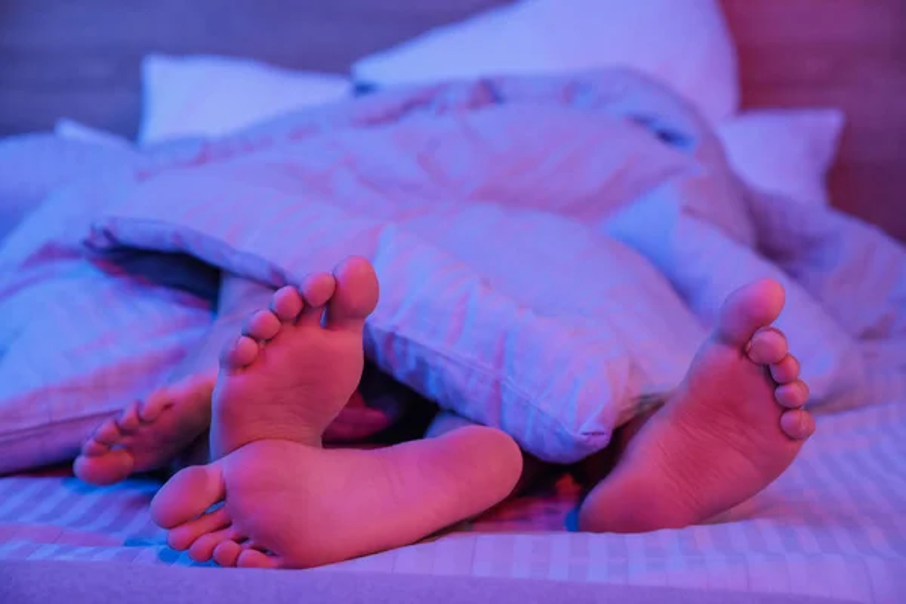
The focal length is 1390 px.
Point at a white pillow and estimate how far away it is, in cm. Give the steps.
Location: (224, 94)
Edge pixels: (145, 100), (351, 85)
Apparent span = √((351 − 145)² + (100 − 85)²) = 207 px
Physical span ≈ 32.0 cm
Distance from the camera = focal length × physical span / apparent span = 1390 × 32.0 / 207 = 214.9 cm
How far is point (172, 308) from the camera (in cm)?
121.5
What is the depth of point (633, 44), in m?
2.032
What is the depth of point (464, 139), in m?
1.461
